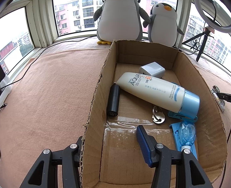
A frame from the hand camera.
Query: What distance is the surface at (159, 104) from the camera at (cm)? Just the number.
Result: 12.9
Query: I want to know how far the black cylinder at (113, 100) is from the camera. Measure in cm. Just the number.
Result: 14.2
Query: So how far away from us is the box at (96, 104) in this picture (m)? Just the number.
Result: 0.092
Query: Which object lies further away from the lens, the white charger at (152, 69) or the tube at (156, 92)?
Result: white charger
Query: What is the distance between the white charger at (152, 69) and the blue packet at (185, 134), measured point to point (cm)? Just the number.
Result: 13.0
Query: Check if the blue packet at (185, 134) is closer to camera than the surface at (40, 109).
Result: Yep
